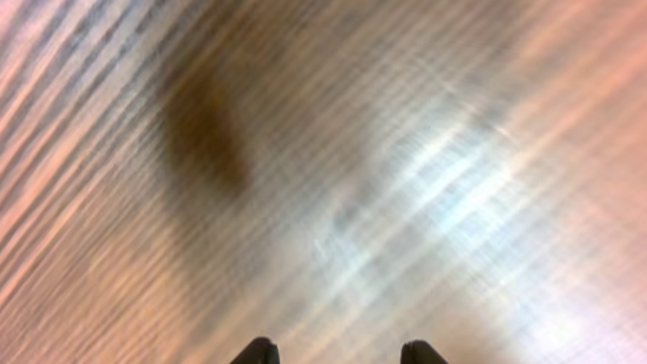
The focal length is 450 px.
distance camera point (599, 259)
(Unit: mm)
Maybe 133 millimeters.
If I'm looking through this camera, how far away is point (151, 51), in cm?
Its depth is about 9.5 centimeters.
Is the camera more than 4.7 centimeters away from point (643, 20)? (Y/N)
Y
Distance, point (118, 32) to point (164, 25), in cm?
0.9 centimeters
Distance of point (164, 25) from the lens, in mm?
93 millimeters from the camera.
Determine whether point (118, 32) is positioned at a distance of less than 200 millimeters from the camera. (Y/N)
Y
